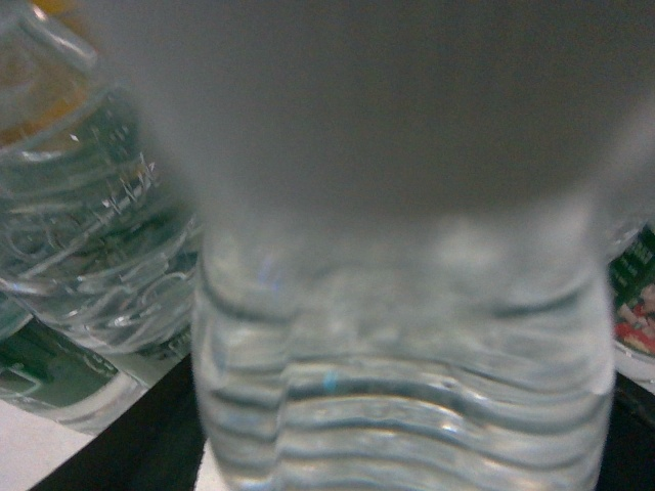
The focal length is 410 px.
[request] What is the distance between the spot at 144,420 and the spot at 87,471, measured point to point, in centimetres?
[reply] ~1 cm
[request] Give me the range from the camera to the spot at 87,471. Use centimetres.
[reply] That's 6 cm.
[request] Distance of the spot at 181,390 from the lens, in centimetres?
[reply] Somewhere near 8 cm.
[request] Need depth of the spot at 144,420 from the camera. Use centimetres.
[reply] Depth: 7 cm.
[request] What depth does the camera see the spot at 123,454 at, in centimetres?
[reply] 7 cm from the camera.
